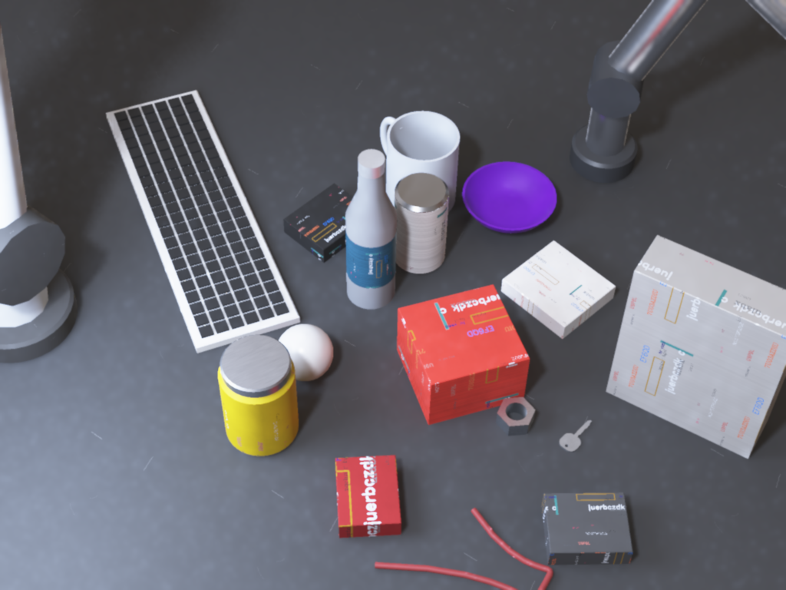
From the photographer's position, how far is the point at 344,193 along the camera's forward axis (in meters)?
1.763

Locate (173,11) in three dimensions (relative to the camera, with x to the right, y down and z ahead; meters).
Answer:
(-0.327, -0.423, 2.031)

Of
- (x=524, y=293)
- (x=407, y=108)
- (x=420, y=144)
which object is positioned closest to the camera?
(x=524, y=293)

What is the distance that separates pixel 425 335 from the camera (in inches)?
61.02

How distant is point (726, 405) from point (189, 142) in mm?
793

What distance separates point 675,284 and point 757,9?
36.7cm

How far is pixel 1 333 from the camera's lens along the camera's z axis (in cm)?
160.0

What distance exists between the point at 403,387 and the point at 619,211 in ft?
1.325

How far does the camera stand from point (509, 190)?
5.904 feet

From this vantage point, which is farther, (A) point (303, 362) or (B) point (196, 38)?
(B) point (196, 38)

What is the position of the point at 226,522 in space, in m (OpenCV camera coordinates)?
(-0.182, 0.248, 1.484)

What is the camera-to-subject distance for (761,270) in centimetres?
172.5

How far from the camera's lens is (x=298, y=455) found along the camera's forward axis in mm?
1540

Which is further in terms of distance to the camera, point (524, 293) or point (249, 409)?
point (524, 293)

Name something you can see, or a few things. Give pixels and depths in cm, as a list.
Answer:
- jar [259,395]: 144.7 cm

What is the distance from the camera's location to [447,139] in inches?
69.11

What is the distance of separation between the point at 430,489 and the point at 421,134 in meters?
0.496

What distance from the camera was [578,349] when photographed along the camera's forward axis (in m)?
1.641
